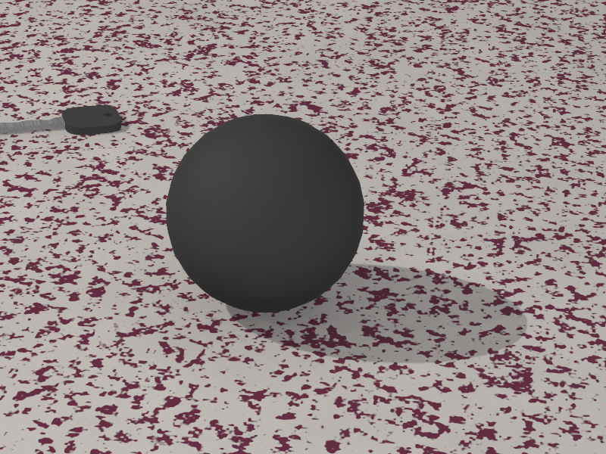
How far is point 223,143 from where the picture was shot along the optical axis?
52.0cm

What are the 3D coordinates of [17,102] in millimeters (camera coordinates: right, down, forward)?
(-127, -55, 714)

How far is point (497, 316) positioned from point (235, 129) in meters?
0.111

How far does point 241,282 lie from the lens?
0.518 metres

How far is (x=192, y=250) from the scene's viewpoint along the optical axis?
0.520 metres

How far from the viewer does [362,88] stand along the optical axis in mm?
740

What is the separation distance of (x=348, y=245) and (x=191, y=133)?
0.180m

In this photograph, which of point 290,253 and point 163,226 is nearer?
point 290,253

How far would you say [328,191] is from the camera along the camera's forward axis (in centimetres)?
51.6

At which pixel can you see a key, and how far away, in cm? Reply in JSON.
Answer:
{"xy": [73, 121], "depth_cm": 68.7}

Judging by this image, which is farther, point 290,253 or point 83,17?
point 83,17

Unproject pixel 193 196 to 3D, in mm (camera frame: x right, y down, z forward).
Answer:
(-35, -10, 517)

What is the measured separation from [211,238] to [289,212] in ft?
0.088

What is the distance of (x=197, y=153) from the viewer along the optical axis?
52.4 centimetres

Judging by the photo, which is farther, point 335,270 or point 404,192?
point 404,192

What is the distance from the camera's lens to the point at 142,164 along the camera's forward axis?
0.657 m

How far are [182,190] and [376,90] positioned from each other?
23.5 cm

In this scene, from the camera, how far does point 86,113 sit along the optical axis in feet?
2.281
